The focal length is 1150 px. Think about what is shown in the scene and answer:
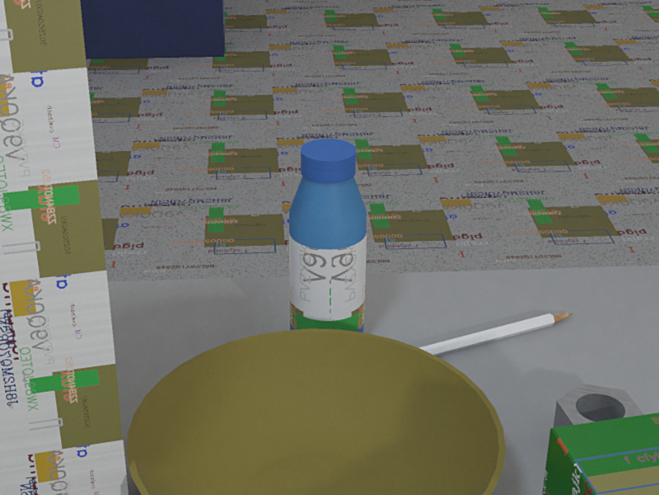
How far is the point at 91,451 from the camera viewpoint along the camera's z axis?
49.5 centimetres

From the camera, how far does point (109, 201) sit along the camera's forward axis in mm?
2532

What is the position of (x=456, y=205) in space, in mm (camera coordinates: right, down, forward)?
(279, -93, 2532)

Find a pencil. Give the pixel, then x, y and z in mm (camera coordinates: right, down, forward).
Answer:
(494, 334), at (97, 51, 676)

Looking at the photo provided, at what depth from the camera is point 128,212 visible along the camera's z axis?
2.488m

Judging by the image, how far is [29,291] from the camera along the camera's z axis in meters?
0.451

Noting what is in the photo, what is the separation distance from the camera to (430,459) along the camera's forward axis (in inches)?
22.14

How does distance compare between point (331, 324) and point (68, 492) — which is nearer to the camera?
point (68, 492)

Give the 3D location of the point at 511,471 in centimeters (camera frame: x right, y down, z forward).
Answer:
(9.1, 11.2, 57.7)

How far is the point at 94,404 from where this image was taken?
48.4 centimetres

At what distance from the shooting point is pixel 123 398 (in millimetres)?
627

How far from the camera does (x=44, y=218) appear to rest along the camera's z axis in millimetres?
438

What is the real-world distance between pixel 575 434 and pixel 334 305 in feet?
0.650

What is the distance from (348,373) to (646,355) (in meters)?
0.186

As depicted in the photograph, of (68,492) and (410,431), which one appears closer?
(68,492)

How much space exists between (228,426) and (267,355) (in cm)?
4.3

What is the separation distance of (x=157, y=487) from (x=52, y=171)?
165mm

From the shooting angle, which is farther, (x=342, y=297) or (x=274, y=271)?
(x=274, y=271)
